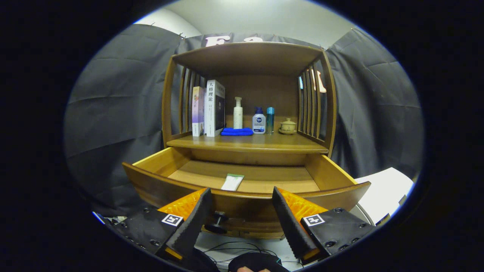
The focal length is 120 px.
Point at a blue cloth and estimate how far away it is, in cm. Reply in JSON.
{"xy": [229, 131], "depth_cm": 50.9}
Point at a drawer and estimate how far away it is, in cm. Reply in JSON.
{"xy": [180, 170], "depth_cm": 39.3}
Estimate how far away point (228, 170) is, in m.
0.419
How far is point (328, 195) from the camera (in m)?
0.124
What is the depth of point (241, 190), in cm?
30.6
